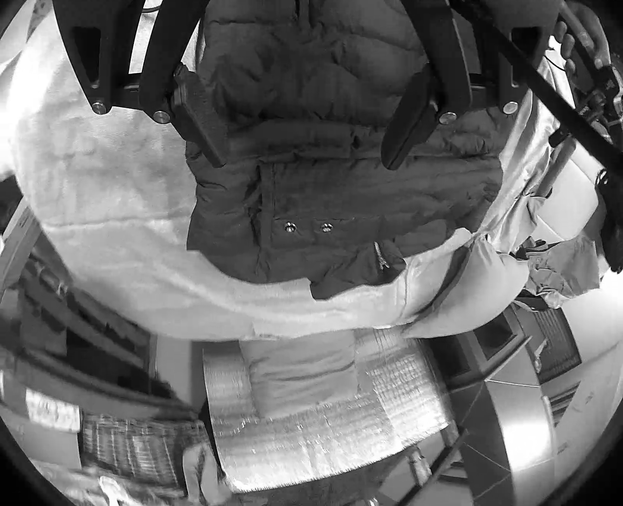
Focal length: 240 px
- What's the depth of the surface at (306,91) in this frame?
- 19.3 centimeters
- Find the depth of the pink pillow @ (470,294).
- 53.0 centimeters
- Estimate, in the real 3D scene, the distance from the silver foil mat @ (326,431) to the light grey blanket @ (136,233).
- 93.5 centimeters
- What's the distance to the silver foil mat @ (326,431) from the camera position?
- 69.2 centimeters
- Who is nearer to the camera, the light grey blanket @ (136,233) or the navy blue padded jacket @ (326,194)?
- the navy blue padded jacket
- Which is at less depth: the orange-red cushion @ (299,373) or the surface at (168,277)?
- the surface at (168,277)
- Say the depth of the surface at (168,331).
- 53.3 centimeters
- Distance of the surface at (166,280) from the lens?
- 36.5 centimeters
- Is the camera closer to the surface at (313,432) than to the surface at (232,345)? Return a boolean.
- true
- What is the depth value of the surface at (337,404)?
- 77.8 centimeters
